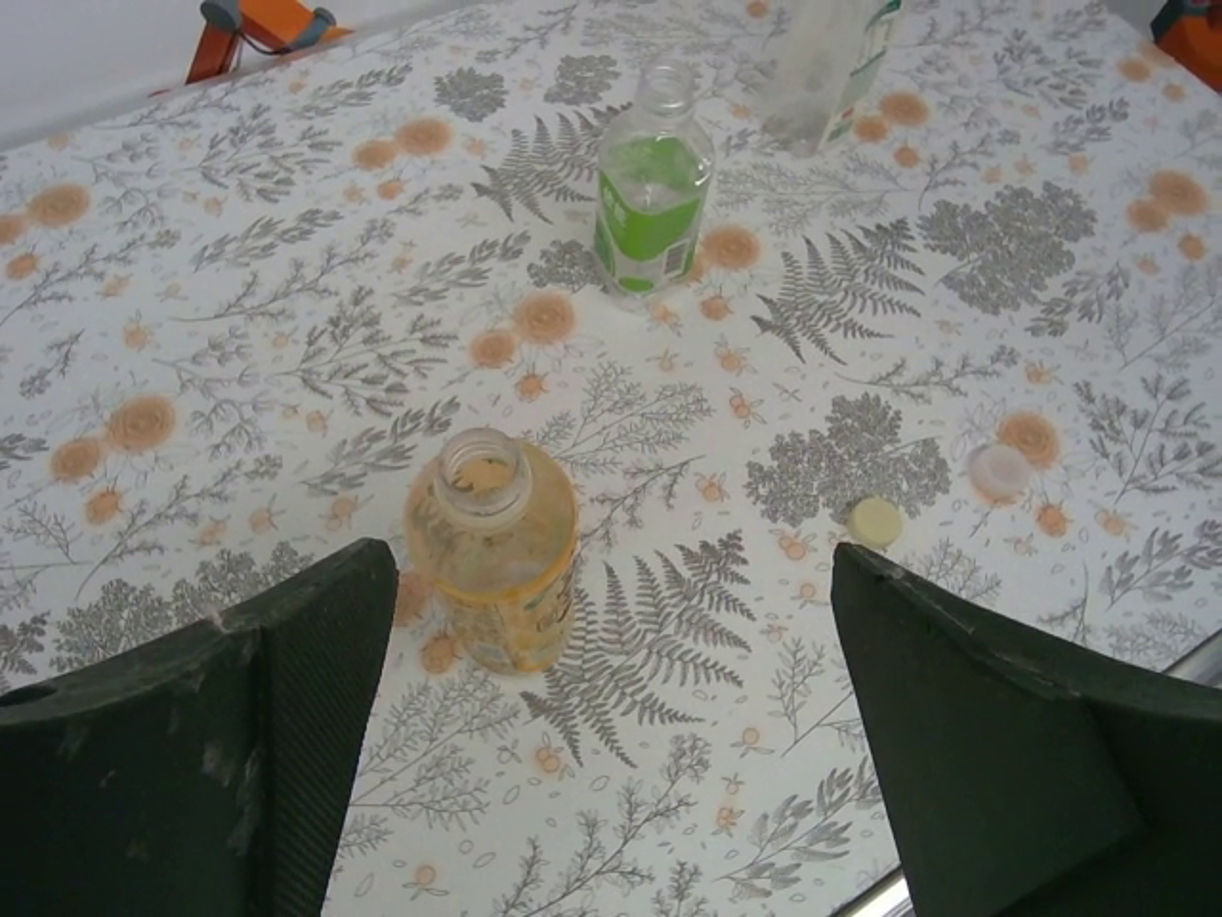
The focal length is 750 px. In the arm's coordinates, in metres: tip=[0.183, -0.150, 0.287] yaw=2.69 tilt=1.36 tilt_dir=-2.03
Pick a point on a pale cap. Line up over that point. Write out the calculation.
Pale cap: at (997, 472)
Going straight down, the gripper lands at: (584, 741)
Gap right in the image: about 0.248 m
Gap up in the image: about 0.155 m
Image right, in the arm's axes = (cos(yaw), sin(yaw)) = (cos(2.69), sin(2.69)) = (-0.900, 0.436)
Image up, in the arm's axes = (-sin(yaw), cos(yaw)) = (-0.436, -0.900)
Move = gap right * image right + gap up * image up = 0.248 * (-0.900, 0.436) + 0.155 * (-0.436, -0.900) = (-0.291, -0.031) m
New position = tip + move = (0.183, -0.150) + (-0.291, -0.031) = (-0.108, -0.181) m
Distance to move = sqrt((-0.291)^2 + (-0.031)^2) = 0.293 m
Already lined up (within 0.02 m)? 0.293 >= 0.02, so no
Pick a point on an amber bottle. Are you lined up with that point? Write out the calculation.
Amber bottle: at (493, 545)
Going straight down, the gripper lands at: (584, 741)
Gap right in the image: about -0.034 m
Gap up in the image: about 0.036 m
Image right, in the arm's axes = (cos(yaw), sin(yaw)) = (cos(2.69), sin(2.69)) = (-0.900, 0.436)
Image up, in the arm's axes = (-sin(yaw), cos(yaw)) = (-0.436, -0.900)
Move = gap right * image right + gap up * image up = -0.034 * (-0.900, 0.436) + 0.036 * (-0.436, -0.900) = (0.015, -0.047) m
New position = tip + move = (0.183, -0.150) + (0.015, -0.047) = (0.198, -0.197) m
Distance to move = sqrt(0.015^2 + (-0.047)^2) = 0.049 m
Lined up (within 0.02 m)? 0.049 >= 0.02, so no
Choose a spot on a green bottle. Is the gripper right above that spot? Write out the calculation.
Green bottle: at (650, 191)
Going straight down, the gripper lands at: (584, 741)
Gap right in the image: about 0.028 m
Gap up in the image: about 0.274 m
Image right, in the arm's axes = (cos(yaw), sin(yaw)) = (cos(2.69), sin(2.69)) = (-0.900, 0.436)
Image up, in the arm's axes = (-sin(yaw), cos(yaw)) = (-0.436, -0.900)
Move = gap right * image right + gap up * image up = 0.028 * (-0.900, 0.436) + 0.274 * (-0.436, -0.900) = (-0.145, -0.234) m
New position = tip + move = (0.183, -0.150) + (-0.145, -0.234) = (0.038, -0.384) m
Distance to move = sqrt((-0.145)^2 + (-0.234)^2) = 0.275 m
Lined up (within 0.02 m)? 0.275 >= 0.02, so no
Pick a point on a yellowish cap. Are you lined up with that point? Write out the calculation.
Yellowish cap: at (877, 522)
Going straight down, the gripper lands at: (584, 741)
Gap right in the image: about 0.170 m
Gap up in the image: about 0.122 m
Image right, in the arm's axes = (cos(yaw), sin(yaw)) = (cos(2.69), sin(2.69)) = (-0.900, 0.436)
Image up, in the arm's axes = (-sin(yaw), cos(yaw)) = (-0.436, -0.900)
Move = gap right * image right + gap up * image up = 0.170 * (-0.900, 0.436) + 0.122 * (-0.436, -0.900) = (-0.206, -0.036) m
New position = tip + move = (0.183, -0.150) + (-0.206, -0.036) = (-0.023, -0.186) m
Distance to move = sqrt((-0.206)^2 + (-0.036)^2) = 0.209 m
Lined up (within 0.02 m)? 0.209 >= 0.02, so no
